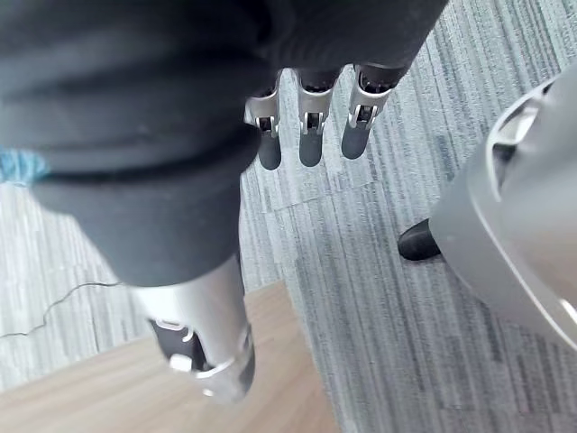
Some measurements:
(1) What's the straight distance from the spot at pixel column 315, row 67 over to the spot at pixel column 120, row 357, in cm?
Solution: Around 36.7 centimetres, point to point.
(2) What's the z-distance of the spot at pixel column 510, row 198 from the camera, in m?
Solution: That's 0.195 metres.
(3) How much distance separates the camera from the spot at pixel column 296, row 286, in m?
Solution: It's about 0.677 metres away.
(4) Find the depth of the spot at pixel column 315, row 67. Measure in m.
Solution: Approximately 0.071 metres.
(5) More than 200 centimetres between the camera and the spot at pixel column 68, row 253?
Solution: no
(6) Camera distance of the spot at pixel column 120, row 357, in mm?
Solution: The depth is 316 millimetres.
